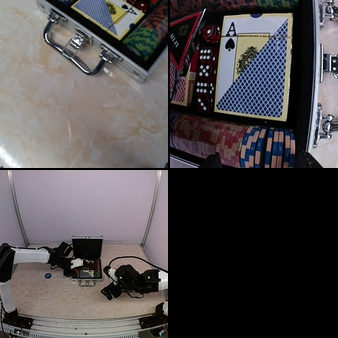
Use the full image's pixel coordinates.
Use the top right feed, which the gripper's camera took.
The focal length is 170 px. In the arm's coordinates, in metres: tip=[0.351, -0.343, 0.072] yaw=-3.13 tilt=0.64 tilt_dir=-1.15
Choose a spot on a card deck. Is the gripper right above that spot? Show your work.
Card deck: at (254, 65)
Where the gripper would land: (267, 151)
Offset right in the image ≈ -0.013 m
Offset up in the image ≈ 0.065 m
Image right, in the arm's axes = (cos(yaw), sin(yaw)) = (cos(-3.13), sin(-3.13)) = (-1.000, -0.012)
Image up, in the arm's axes = (-sin(yaw), cos(yaw)) = (0.012, -1.000)
Move = offset right · image right + offset up · image up = -0.013 · (-1.000, -0.012) + 0.065 · (0.012, -1.000) = (0.014, -0.065) m
New position = tip + move = (0.351, -0.343) + (0.014, -0.065) = (0.365, -0.408) m
Distance to move = √(0.014² + (-0.065)²) = 0.066 m
Lined up (within 0.02 m)? 0.066 ≥ 0.02, so no
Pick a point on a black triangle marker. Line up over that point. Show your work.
Black triangle marker: at (179, 38)
Where the gripper would land: (267, 151)
Offset right in the image ≈ -0.086 m
Offset up in the image ≈ 0.097 m
Image right, in the arm's axes = (cos(yaw), sin(yaw)) = (cos(-3.13), sin(-3.13)) = (-1.000, -0.012)
Image up, in the arm's axes = (-sin(yaw), cos(yaw)) = (0.012, -1.000)
Move = offset right · image right + offset up · image up = -0.086 · (-1.000, -0.012) + 0.097 · (0.012, -1.000) = (0.087, -0.096) m
New position = tip + move = (0.351, -0.343) + (0.087, -0.096) = (0.438, -0.439) m
Distance to move = √(0.087² + (-0.096)²) = 0.130 m
Lined up to begin with (within 0.02 m)? 0.130 ≥ 0.02, so no
